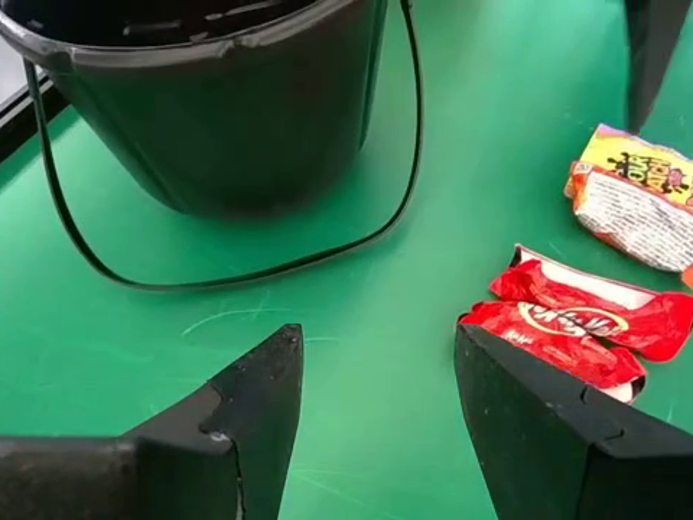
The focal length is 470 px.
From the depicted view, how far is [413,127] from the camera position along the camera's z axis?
1.021 ft

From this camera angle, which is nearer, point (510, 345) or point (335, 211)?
point (510, 345)

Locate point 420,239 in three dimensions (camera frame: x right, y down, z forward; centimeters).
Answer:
(4.2, -1.2, 26.8)

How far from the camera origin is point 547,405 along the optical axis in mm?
68

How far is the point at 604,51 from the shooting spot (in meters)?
0.344

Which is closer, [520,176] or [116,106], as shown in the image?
[116,106]

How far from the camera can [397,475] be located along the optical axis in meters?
0.205

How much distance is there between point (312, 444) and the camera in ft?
0.695

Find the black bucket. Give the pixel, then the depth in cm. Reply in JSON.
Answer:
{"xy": [201, 100], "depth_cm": 16.7}

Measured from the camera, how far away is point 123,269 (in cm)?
26.3

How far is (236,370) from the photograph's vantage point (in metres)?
0.078

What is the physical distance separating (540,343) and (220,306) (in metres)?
0.162

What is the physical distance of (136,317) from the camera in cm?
24.7

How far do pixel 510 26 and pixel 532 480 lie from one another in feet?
1.210

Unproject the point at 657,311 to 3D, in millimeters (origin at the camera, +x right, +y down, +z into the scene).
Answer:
(139, 23, 216)

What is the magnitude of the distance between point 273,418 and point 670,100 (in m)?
0.355

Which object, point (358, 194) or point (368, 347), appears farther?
point (358, 194)

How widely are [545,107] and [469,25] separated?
0.321 ft
